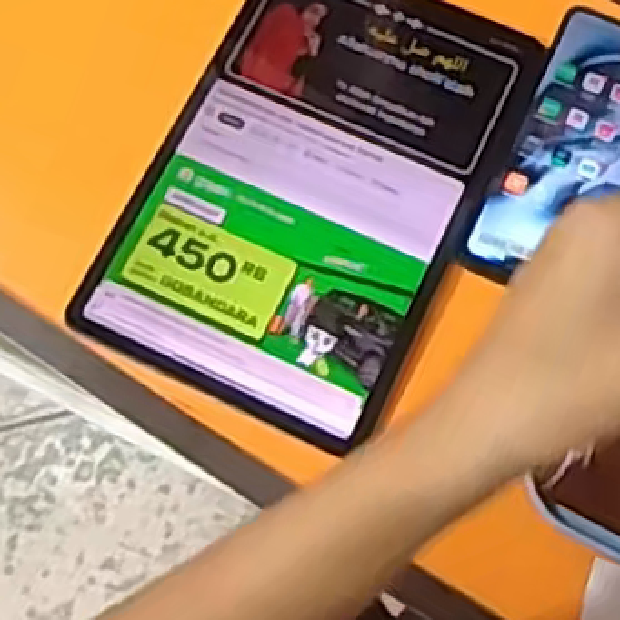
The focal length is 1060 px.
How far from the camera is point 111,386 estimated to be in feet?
1.776

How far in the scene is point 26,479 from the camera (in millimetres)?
1392

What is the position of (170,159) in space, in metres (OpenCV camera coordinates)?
(-0.074, -0.081, 0.564)

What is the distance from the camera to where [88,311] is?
54.6 centimetres

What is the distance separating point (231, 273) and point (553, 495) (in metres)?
0.191

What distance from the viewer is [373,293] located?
54.2 centimetres

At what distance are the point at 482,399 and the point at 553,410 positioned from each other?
21 mm

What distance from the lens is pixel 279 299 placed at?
542 mm

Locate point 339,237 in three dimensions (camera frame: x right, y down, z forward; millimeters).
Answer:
(15, -38, 552)

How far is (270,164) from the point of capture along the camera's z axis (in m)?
0.561

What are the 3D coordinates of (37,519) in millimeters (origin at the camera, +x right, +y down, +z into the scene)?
(-338, 256, 1387)

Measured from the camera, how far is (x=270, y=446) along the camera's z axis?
20.39 inches

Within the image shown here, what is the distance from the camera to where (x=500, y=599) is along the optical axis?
0.508 meters

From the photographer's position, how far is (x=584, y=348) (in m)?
0.324
